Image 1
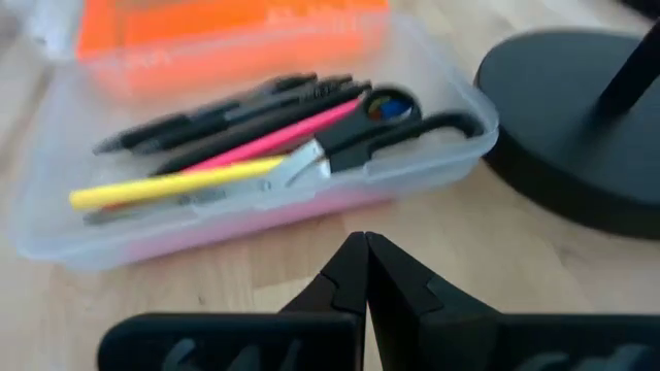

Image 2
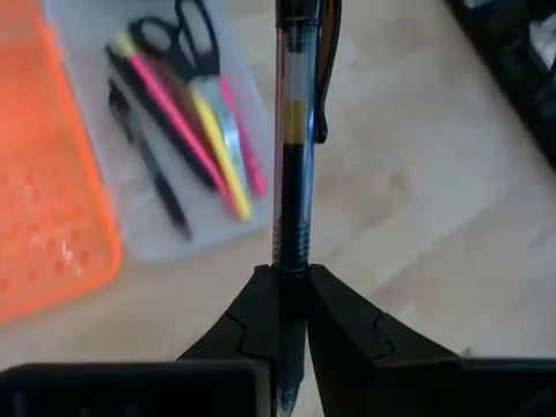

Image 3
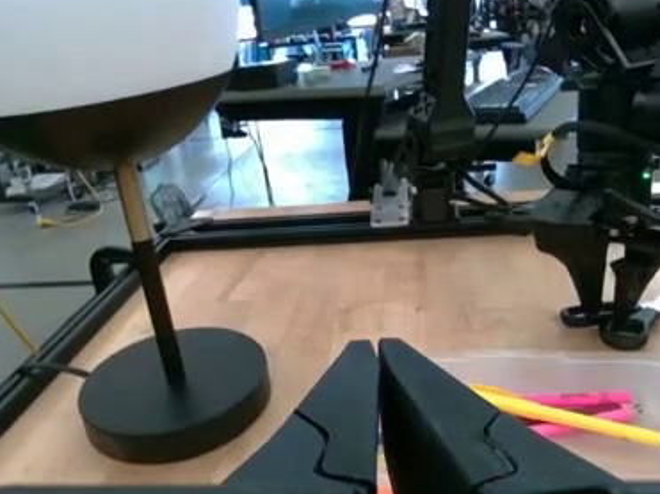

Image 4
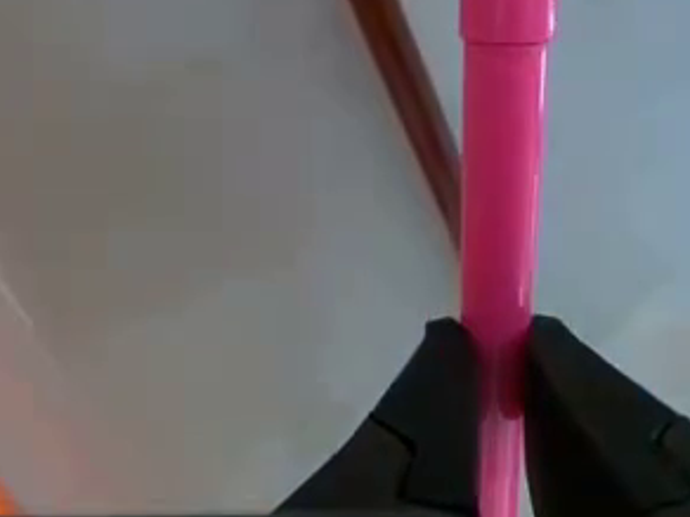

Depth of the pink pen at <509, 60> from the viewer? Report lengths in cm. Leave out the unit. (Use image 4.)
8.2

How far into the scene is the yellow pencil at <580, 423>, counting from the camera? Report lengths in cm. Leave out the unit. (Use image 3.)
39.1

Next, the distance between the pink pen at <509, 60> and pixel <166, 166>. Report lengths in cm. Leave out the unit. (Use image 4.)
5.6

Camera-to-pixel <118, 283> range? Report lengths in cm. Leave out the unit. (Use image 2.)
25.5

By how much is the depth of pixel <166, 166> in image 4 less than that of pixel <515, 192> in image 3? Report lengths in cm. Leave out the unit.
72.7

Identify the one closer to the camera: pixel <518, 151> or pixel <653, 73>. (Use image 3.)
pixel <653, 73>

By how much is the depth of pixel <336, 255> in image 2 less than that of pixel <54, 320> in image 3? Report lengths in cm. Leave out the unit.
210.6

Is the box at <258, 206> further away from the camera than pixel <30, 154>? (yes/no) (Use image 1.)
No

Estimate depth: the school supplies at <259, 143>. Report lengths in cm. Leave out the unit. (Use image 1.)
18.2

